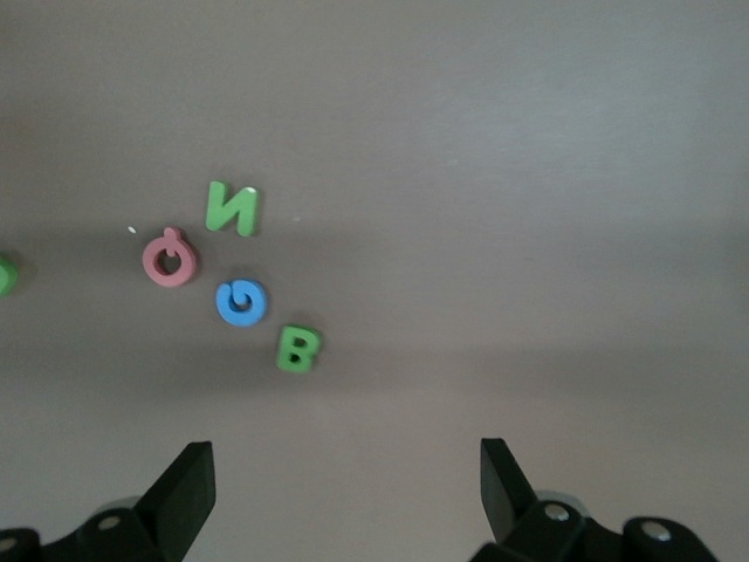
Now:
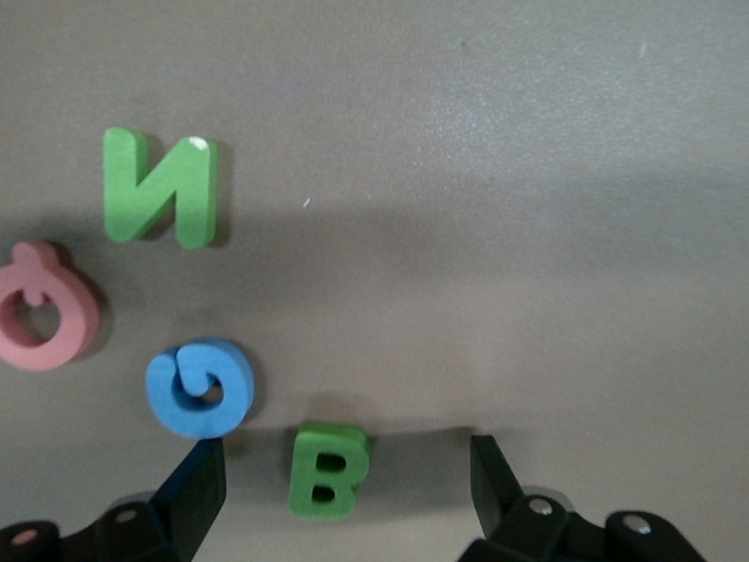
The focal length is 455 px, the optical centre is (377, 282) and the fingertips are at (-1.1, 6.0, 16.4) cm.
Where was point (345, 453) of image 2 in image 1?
[307, 338]
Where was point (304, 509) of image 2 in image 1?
[285, 364]
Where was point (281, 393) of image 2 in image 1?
[279, 308]
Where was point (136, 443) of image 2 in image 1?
[207, 326]
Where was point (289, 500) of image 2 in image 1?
[278, 359]
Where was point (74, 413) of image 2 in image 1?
[179, 309]
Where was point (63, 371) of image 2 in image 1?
[178, 288]
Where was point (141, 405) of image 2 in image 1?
[212, 307]
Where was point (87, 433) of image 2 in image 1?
[185, 318]
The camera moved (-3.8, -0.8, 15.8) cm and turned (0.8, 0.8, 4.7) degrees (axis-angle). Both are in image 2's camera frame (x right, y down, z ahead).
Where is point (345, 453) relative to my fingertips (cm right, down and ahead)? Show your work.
Same point in image 1: (307, 338)
Lens distortion: small
With the camera's turn undone = (307, 338) rotated by (-0.8, -0.8, -4.7) degrees = (305, 350)
Parallax in y = 350 − 453 = -103 px
Pixels from centre = 350 − 282 = 68 px
Depth = (focal length × move down − pixels from centre × move ahead) / parallax = (455 × (-0.8) − 68 × 15.8) / (-103) = (-364 − 1074.4) / (-103) = -1438.4 / (-103) = 14.0 cm
Right of the camera = (x − centre x) × depth / focal length = (345 − 377) × 14.0 / 455 = -1.0 cm
Down from the camera = (y − centre y) × depth / focal length = (453 − 282) × 14.0 / 455 = 5.3 cm
From the fingertips = (right, down, depth) − fingertips = (-1.0, 5.3, 14.0) − (-1.1, 6.0, 16.4) = (0.1, -0.7, -2.4) cm
Would the fingertips close on that exact spot? maybe
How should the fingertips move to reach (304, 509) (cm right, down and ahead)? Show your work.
Same point in image 1: (285, 364)
Lens distortion: small
With the camera's turn undone = (285, 364) rotated by (-0.8, -0.8, -4.7) degrees = (285, 378)
Parallax in y = 378 − 509 = -131 px
Pixels from centre = 378 − 282 = 96 px
Depth = (focal length × move down − pixels from centre × move ahead) / parallax = (455 × (-0.8) − 96 × 15.8) / (-131) = (-364 − 1516.8) / (-131) = -1880.8 / (-131) = 14.4 cm
Right of the camera = (x − centre x) × depth / focal length = (304 − 377) × 14.4 / 455 = -2.3 cm
Down from the camera = (y − centre y) × depth / focal length = (509 − 282) × 14.4 / 455 = 7.2 cm
From the fingertips = (right, down, depth) − fingertips = (-2.3, 7.2, 14.4) − (-1.1, 6.0, 16.4) = (-1.2, 1.2, -2.0) cm
Would the fingertips close on that exact spot? maybe
